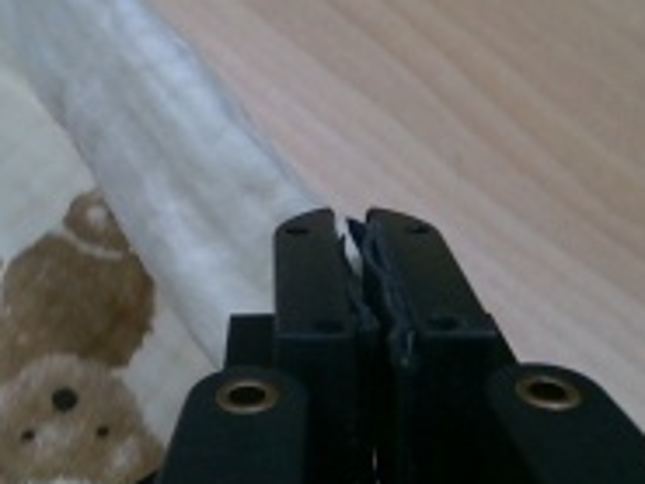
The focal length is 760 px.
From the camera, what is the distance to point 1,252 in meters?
0.16

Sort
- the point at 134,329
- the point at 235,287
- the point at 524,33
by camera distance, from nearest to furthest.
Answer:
the point at 235,287
the point at 134,329
the point at 524,33

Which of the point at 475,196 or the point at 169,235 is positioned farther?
the point at 475,196

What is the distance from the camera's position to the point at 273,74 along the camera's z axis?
20.8 cm

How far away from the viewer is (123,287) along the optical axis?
161mm

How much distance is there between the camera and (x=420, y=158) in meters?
0.20

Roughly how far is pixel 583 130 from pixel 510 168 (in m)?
0.03

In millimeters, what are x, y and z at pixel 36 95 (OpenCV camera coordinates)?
(-70, -36, 180)

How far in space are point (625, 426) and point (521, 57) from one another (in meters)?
0.17

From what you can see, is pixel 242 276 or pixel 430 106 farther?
pixel 430 106

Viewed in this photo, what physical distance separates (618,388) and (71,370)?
11.7cm

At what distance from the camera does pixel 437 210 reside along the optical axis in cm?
19.1

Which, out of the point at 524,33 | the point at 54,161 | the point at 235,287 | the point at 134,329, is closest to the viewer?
the point at 235,287

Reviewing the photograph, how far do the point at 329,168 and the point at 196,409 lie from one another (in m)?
0.13

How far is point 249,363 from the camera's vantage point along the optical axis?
8.2cm

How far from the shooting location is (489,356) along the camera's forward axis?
7.7 centimetres

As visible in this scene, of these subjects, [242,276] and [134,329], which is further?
[134,329]

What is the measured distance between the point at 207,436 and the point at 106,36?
0.12m

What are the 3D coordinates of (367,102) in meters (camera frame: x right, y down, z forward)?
(0.012, -0.038, 0.206)

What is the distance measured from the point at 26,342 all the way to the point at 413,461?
3.96 inches

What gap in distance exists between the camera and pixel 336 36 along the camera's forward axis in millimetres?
218

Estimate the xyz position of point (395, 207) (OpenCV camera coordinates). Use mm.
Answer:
(18, -9, 190)

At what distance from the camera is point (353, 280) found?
9.7cm
